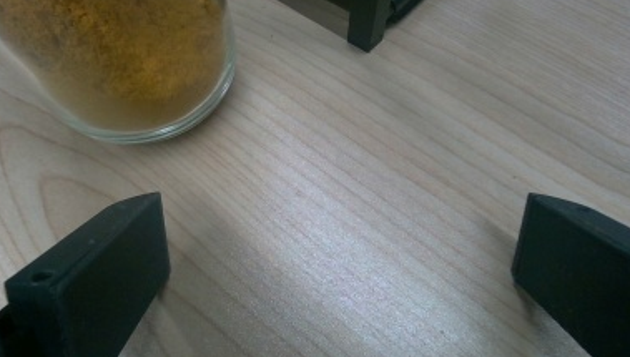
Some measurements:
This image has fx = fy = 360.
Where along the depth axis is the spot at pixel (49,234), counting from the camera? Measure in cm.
5.4 centimetres
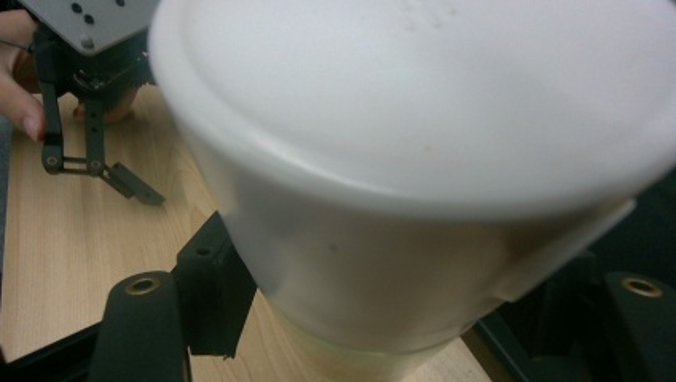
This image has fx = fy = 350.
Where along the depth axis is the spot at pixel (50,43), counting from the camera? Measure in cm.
21.1 centimetres
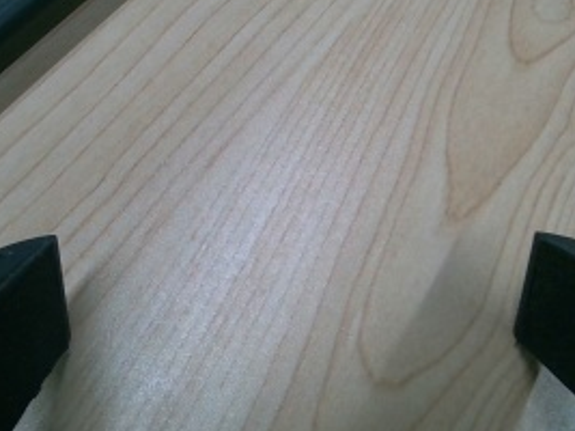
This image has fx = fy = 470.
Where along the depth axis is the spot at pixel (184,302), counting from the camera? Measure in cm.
11.0 centimetres
